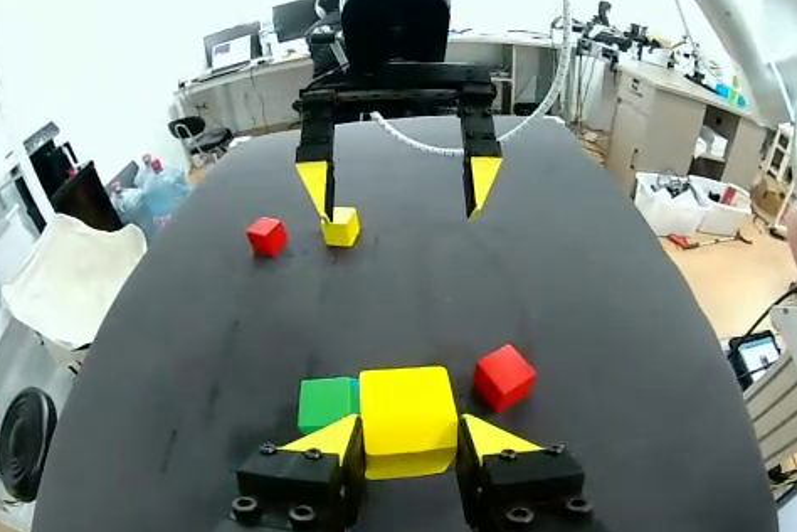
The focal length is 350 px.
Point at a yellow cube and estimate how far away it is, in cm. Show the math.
Location: (406, 403)
Edges: (364, 425), (457, 419)
Size in pixels = √((457 - 364)² + (425 - 419)²) = 93 px
Physical size ≈ 2.9 cm
Depth = focal length · physical size / size in pixels = 350 · 2.9 / 93 = 10.9 cm
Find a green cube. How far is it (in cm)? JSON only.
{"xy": [328, 399], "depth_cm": 18.8}
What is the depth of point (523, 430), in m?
0.223
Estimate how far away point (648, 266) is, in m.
0.325
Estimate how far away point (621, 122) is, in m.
1.602
